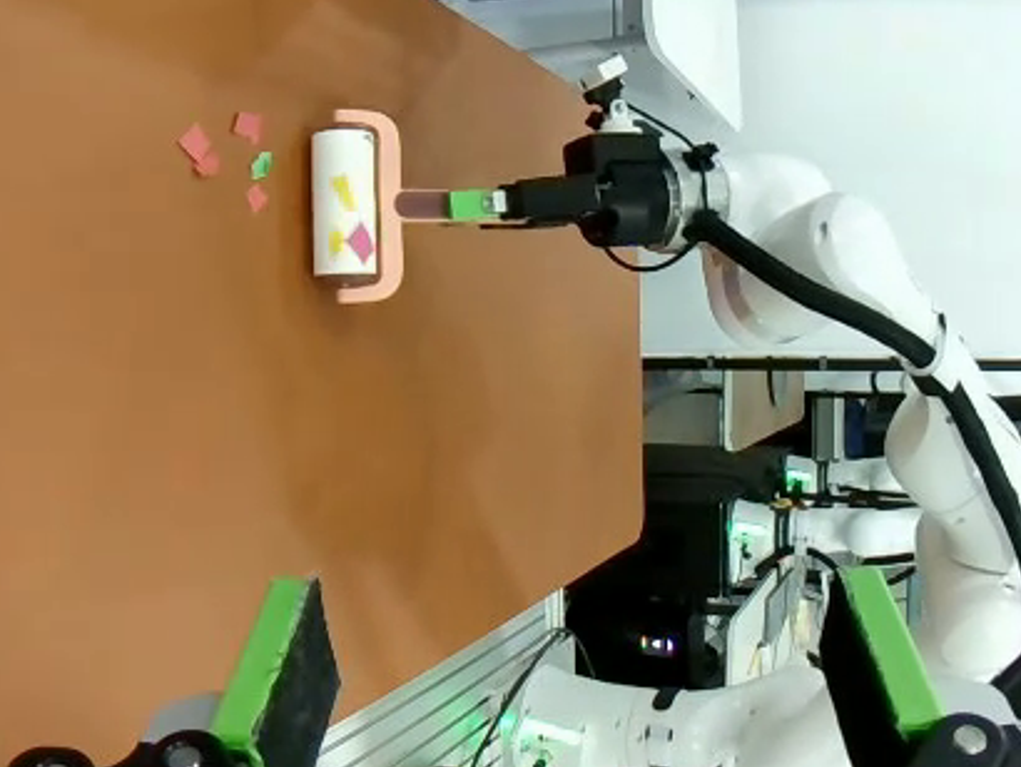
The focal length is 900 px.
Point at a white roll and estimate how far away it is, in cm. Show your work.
Location: (344, 150)
Edges: (346, 128), (346, 277)
Size in pixels = 277 - 128 = 149 px
Real size: about 10.1 cm
Distance = focal length * real size / size in pixels = 900 * 10.1 / 149 = 61.0 cm
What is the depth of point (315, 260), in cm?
59.2
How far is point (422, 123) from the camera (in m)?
0.733
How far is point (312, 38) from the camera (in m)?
0.597
